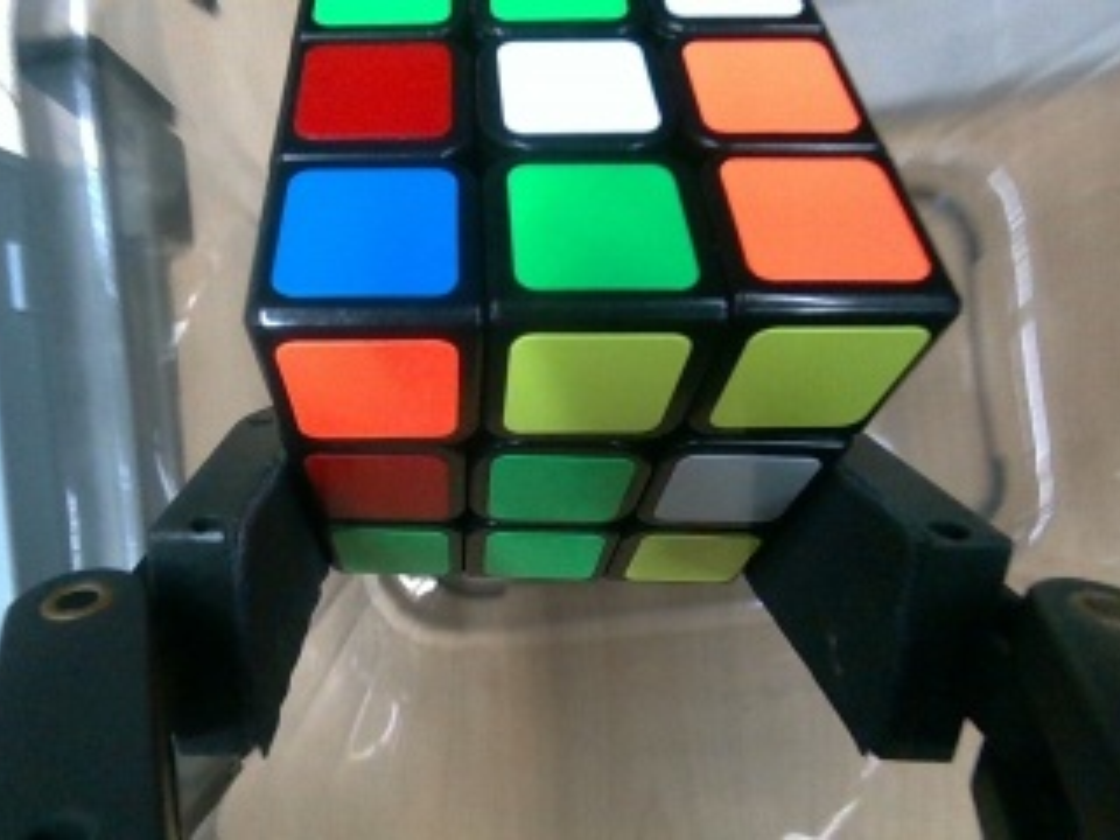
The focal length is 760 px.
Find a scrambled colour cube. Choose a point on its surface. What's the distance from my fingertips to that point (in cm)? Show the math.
Where the fingertips would meet: at (520, 463), depth: about 11.2 cm
Scrambled colour cube: at (596, 285), depth: about 6.3 cm
Forward = object depth - fingertip depth = 6.3 - 11.2 = -4.9 cm
Right of the fingertips: about 0.2 cm
Down from the fingertips: about -1.8 cm
Distance = sqrt(forward^2 + right^2 + down^2) = sqrt((-4.9)^2 + 0.2^2 + (-1.8)^2) = 5.2 cm
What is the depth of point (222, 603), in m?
0.069
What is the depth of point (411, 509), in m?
0.087
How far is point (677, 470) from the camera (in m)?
0.080
